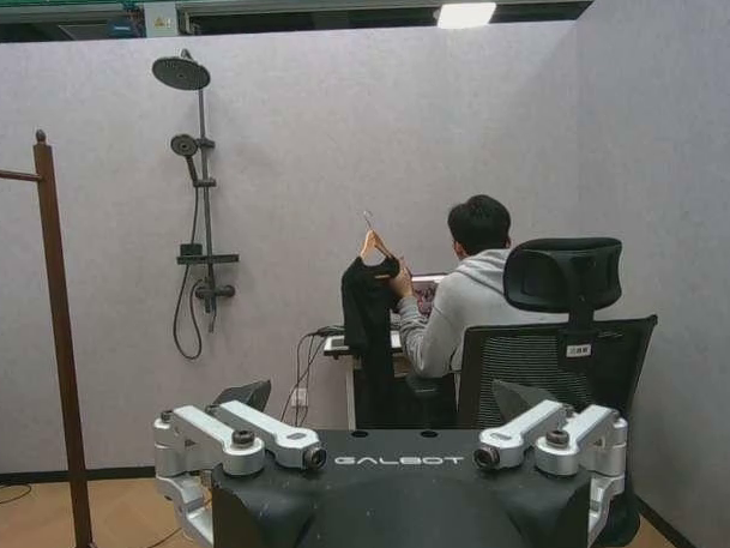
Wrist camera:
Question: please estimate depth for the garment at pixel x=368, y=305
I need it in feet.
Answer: 4.6

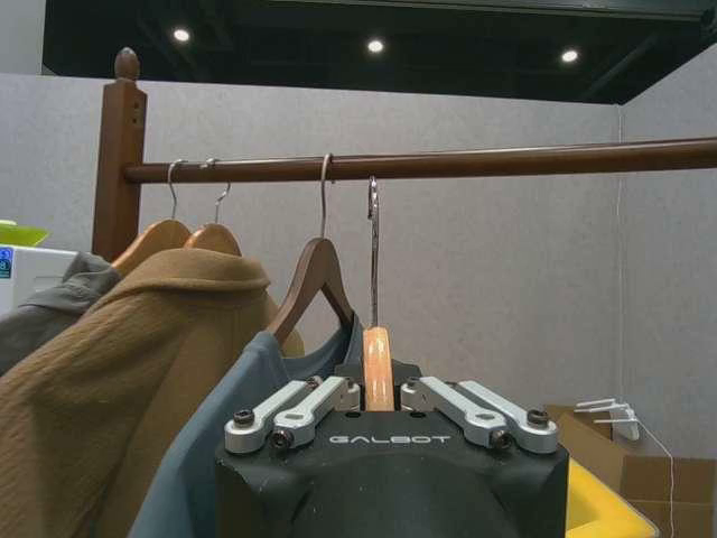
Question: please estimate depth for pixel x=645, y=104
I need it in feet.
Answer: 5.9

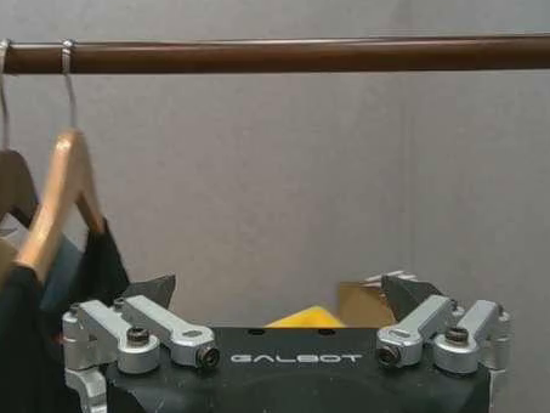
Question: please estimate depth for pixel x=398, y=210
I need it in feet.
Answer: 3.4

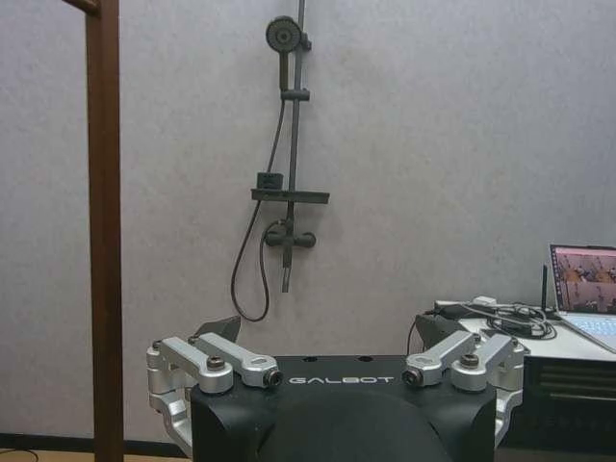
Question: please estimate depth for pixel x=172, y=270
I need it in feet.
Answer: 4.9

